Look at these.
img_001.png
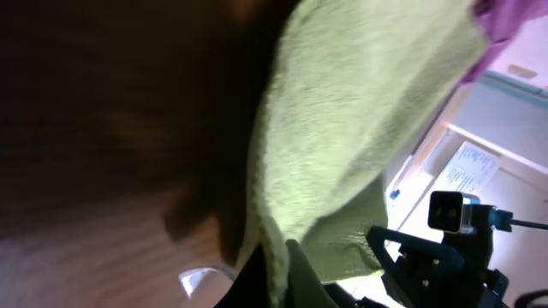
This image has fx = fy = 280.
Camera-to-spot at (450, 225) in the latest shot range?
approx. 26.9 centimetres
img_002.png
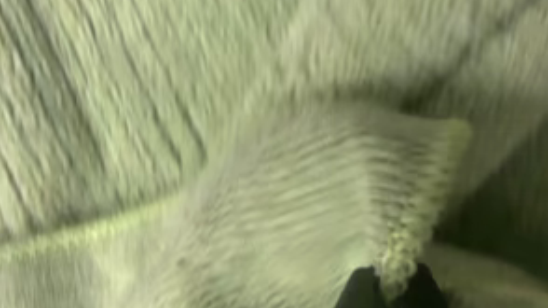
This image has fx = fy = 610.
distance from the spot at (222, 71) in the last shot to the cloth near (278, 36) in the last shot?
approx. 1.8 centimetres
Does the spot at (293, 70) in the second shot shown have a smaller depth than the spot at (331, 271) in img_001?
yes
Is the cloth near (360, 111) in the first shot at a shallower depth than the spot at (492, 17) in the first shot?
yes
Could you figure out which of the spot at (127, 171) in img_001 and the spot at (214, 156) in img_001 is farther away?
the spot at (214, 156) in img_001
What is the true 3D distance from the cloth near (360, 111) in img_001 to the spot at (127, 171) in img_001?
approx. 13.7 centimetres
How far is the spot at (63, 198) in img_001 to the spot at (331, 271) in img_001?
approx. 22.3 centimetres
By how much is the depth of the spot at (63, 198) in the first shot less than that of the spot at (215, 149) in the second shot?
10.5 centimetres
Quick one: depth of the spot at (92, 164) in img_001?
approx. 6.2 centimetres
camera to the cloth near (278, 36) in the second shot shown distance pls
approx. 15.7 centimetres
